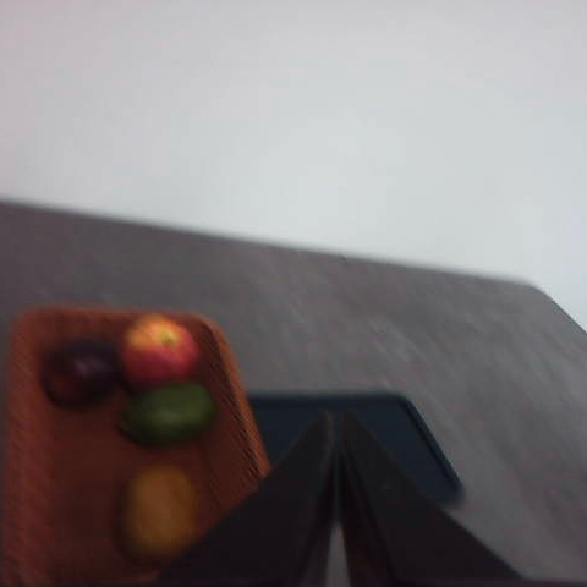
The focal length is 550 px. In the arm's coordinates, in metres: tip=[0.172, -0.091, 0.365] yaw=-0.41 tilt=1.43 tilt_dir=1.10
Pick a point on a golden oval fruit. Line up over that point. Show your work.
Golden oval fruit: pixel (159, 511)
Going straight down, the gripper lands: below the picture
Error right in the picture ≈ -0.031 m
Error up in the picture ≈ 0.189 m
Picture right, in the arm's axes = (cos(yaw), sin(yaw)) = (cos(-0.41), sin(-0.41)) = (0.917, -0.399)
Picture up, in the arm's axes = (-sin(yaw), cos(yaw)) = (0.399, 0.917)
Move = error right × picture right + error up × picture up = -0.031 × (0.917, -0.399) + 0.189 × (0.399, 0.917) = (0.047, 0.186) m
New position = tip + move = (0.172, -0.091) + (0.047, 0.186) = (0.219, 0.095) m
Length of the move = √(0.047² + 0.186²) = 0.192 m
Lined up before moving (within 0.02 m)? 0.192 ≥ 0.02, so no
